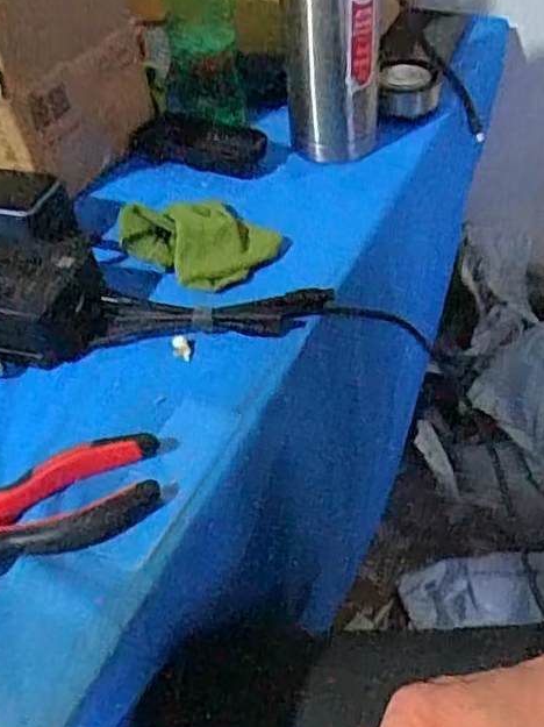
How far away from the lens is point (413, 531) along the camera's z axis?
101.2 centimetres

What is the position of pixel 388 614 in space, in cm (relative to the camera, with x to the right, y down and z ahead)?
(16.3, 34.9, 98.4)

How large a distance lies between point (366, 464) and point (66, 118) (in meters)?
0.36

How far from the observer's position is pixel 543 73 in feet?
2.63

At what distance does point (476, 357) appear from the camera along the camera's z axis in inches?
39.19

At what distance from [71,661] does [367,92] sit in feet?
1.55

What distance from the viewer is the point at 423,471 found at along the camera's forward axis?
99.7cm

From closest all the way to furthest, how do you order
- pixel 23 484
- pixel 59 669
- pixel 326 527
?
1. pixel 59 669
2. pixel 23 484
3. pixel 326 527

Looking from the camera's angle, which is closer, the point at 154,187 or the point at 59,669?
the point at 59,669

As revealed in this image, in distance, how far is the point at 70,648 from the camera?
13.91 inches

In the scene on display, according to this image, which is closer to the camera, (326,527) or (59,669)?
(59,669)

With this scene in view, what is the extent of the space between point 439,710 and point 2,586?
22.4cm

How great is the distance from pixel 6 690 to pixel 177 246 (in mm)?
314

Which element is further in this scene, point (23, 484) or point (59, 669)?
point (23, 484)

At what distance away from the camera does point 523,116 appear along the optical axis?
0.84 meters

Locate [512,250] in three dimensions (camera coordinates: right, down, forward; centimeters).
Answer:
(32.1, -14.9, 95.5)

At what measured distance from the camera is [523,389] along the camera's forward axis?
99.8 cm

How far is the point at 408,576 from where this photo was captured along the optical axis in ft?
3.31

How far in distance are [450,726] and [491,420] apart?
75.5cm

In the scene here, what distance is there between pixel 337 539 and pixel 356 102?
1.204ft

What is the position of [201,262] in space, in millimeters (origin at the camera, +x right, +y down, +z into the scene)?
(-49, -72, 536)

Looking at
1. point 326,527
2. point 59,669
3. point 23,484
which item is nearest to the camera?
point 59,669

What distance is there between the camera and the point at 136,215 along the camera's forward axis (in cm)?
55.2
